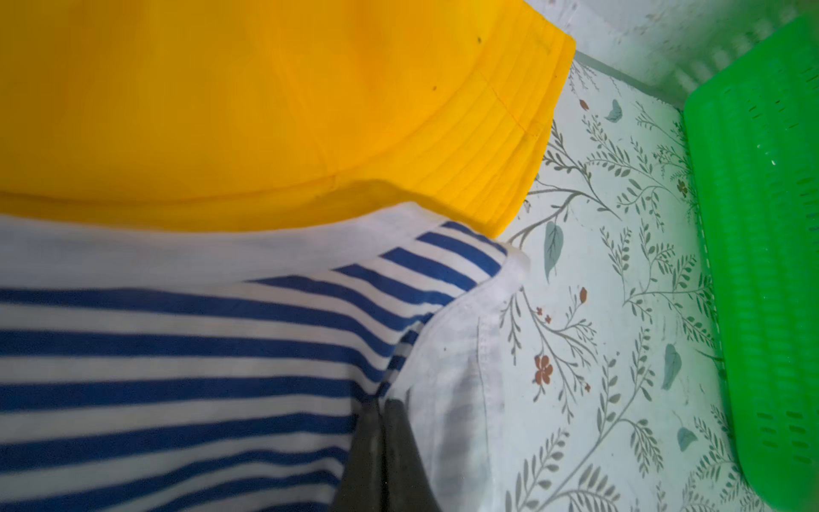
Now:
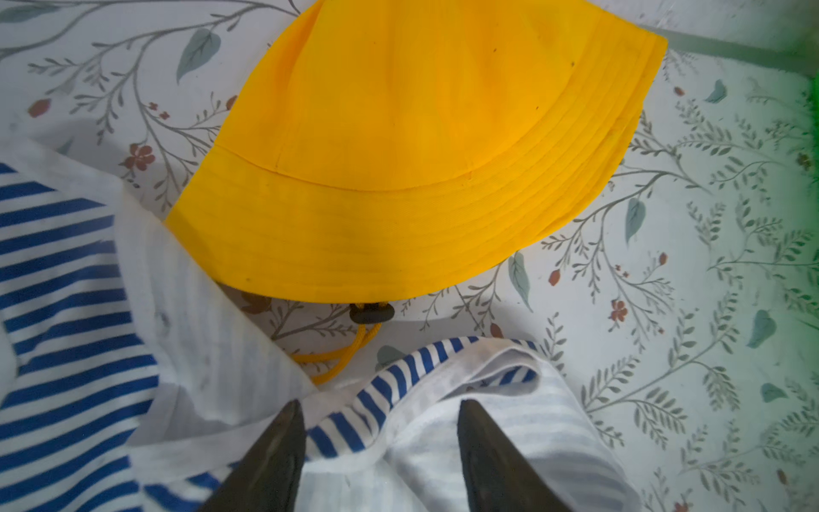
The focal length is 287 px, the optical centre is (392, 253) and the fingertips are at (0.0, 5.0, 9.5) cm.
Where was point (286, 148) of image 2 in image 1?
out of view
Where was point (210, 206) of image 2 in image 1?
out of view
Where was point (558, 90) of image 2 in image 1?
[463, 70]
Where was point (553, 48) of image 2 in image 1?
[455, 12]
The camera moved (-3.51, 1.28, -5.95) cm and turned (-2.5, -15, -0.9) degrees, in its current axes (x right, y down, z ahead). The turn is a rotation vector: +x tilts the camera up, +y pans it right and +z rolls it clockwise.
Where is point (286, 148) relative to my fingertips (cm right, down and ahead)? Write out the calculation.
In image 1: out of view, so can't triangulate
Depth ≈ 13.8 cm
Right of the camera ≈ -5.1 cm
Down from the camera ≈ -4.7 cm
From the fingertips = (right, down, depth) - fingertips = (-5.1, -4.7, 13.8) - (0.0, 5.0, 9.5) = (-5.1, -9.7, 4.3) cm
Is that point where the fingertips would close? no
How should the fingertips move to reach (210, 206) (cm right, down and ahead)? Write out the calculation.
In image 1: out of view, so can't triangulate
Depth ≈ 13.2 cm
Right of the camera ≈ -8.3 cm
Down from the camera ≈ -2.0 cm
From the fingertips = (right, down, depth) - fingertips = (-8.3, -2.0, 13.2) - (0.0, 5.0, 9.5) = (-8.3, -7.0, 3.7) cm
Is that point where the fingertips would close? no
